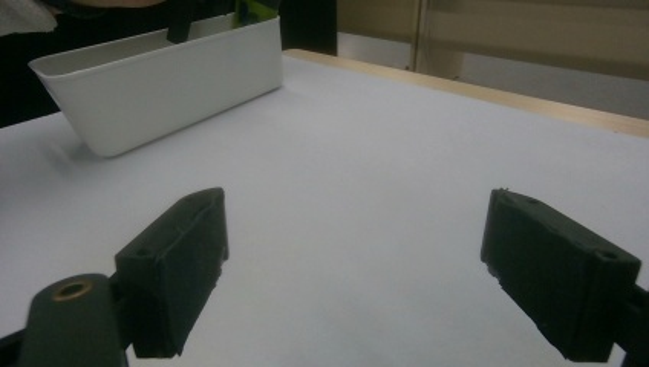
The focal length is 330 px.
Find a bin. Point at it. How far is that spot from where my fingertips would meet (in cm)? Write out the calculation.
Where the fingertips would meet: at (350, 202), depth ≈ 11.2 cm
Bin: at (167, 84), depth ≈ 36.6 cm
Ahead = object depth − fingertip depth = 36.6 − 11.2 = 25.4 cm
Right of the fingertips ≈ -18.2 cm
Down from the fingertips ≈ -11.5 cm
Straight-line distance = √(ahead² + right² + down²) = √(25.4² + (-18.2)² + (-11.5)²) = 33.3 cm
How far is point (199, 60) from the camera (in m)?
0.38
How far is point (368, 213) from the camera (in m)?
0.27
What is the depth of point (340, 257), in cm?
23.4
